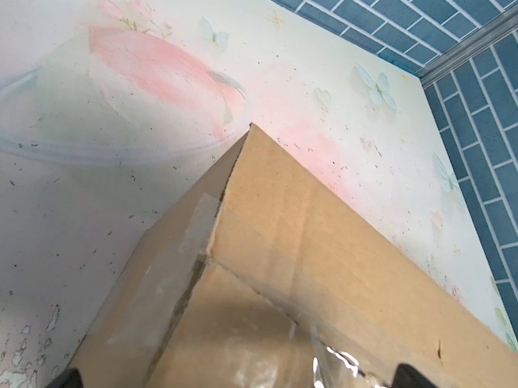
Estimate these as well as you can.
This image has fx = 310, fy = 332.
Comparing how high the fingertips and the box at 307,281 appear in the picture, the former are lower.
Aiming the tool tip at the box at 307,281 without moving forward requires 3.0 cm to the right and 0.4 cm up.
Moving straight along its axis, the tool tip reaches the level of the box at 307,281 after 3.7 cm.
